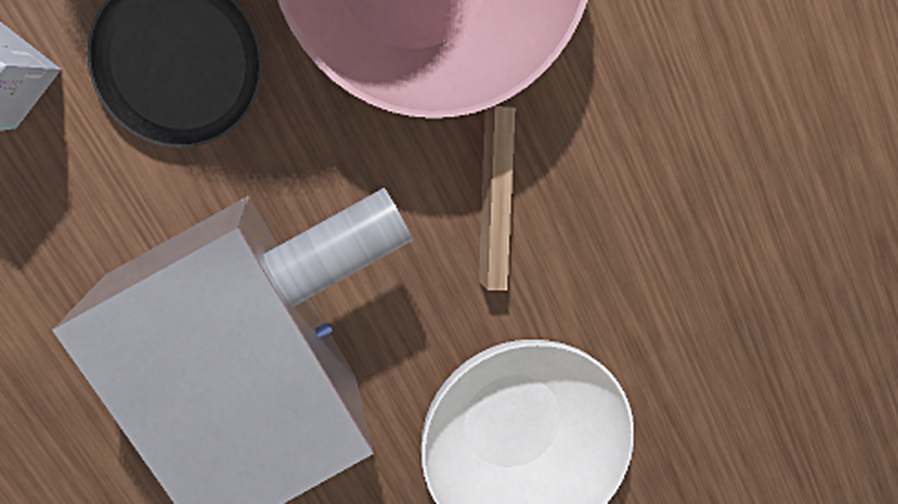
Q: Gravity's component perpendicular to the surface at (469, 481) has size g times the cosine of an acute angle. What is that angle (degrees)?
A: around 35°
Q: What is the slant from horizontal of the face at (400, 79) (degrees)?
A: around 61°
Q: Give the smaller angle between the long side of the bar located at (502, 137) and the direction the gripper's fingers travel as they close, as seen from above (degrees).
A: around 90°
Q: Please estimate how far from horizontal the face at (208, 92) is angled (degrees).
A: around 0°
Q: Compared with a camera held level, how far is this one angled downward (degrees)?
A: around 74°
